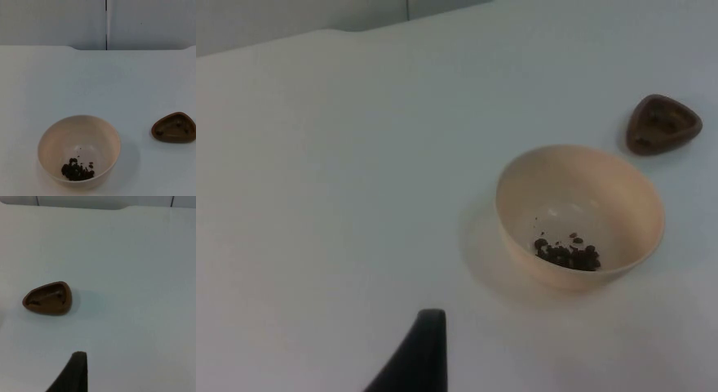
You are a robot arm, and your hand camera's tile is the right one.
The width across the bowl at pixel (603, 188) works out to 14.4 centimeters.
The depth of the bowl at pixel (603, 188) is 48.9 centimeters.
